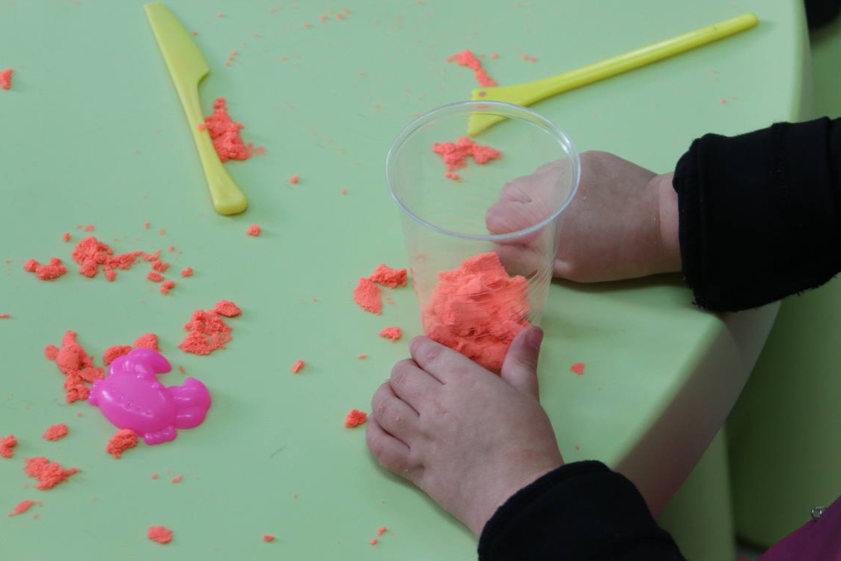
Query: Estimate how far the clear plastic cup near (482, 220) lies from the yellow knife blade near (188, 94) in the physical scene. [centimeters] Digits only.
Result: 15.1
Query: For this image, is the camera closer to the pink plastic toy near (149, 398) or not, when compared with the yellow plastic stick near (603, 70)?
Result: Yes
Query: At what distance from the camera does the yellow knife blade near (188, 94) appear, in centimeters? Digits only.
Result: 63.4
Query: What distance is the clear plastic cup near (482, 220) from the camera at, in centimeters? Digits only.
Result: 58.1
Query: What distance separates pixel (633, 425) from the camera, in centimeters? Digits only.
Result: 51.3
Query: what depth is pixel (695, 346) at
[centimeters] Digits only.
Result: 53.9
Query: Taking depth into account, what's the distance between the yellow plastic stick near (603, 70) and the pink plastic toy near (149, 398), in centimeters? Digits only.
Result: 26.0
